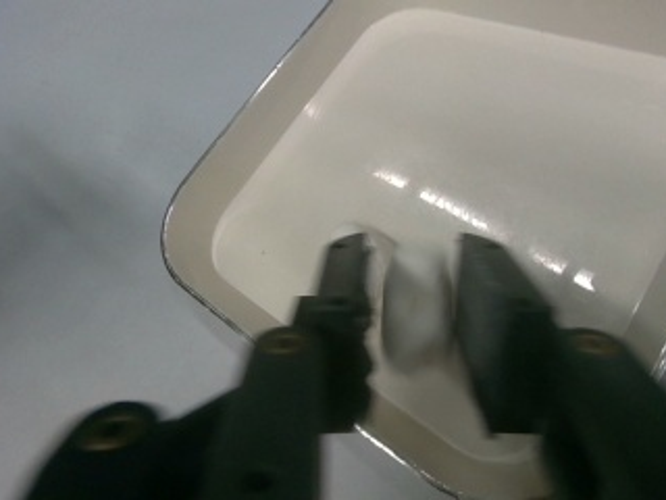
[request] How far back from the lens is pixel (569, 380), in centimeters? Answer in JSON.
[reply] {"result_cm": 6.1}
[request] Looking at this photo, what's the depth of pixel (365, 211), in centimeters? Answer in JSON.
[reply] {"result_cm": 15.1}
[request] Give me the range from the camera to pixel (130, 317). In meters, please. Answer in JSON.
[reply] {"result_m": 0.173}
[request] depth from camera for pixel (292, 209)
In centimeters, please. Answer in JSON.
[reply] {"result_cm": 16.4}
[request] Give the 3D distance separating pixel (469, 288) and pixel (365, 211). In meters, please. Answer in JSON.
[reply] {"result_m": 0.065}
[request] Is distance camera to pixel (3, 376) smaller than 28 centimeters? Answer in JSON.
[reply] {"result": true}
